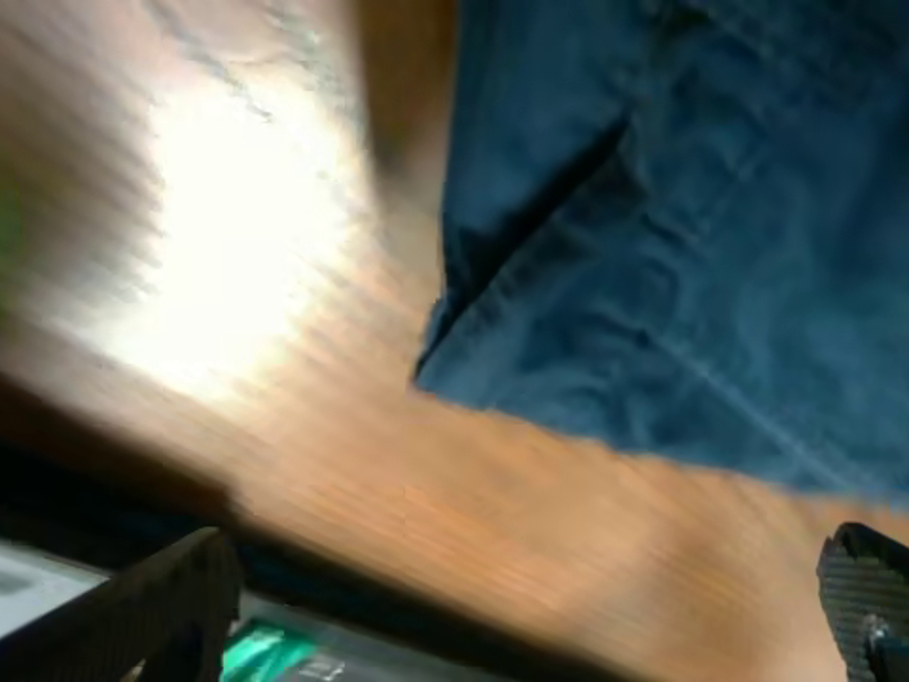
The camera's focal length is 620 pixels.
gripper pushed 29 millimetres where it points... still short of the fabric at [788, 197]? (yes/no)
Yes

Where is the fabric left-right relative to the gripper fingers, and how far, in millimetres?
right: 58

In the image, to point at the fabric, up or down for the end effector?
up

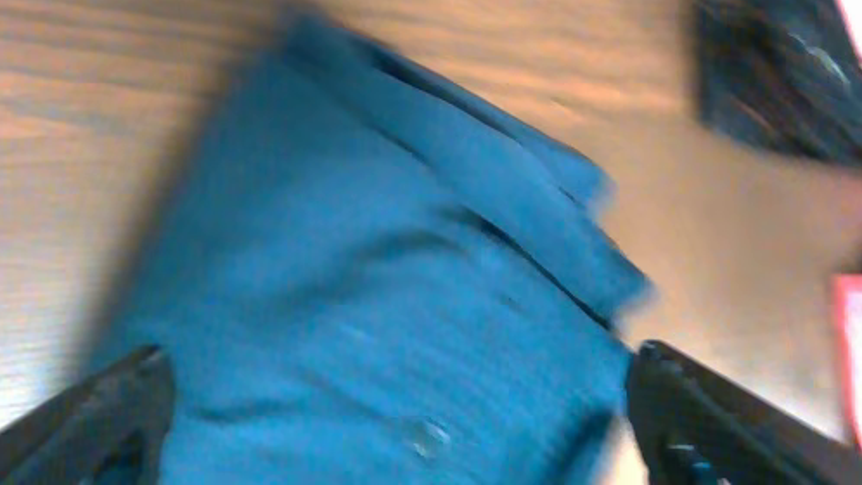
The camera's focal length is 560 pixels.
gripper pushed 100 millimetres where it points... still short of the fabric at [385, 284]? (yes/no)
Yes

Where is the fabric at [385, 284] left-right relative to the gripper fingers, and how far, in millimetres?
left: 8

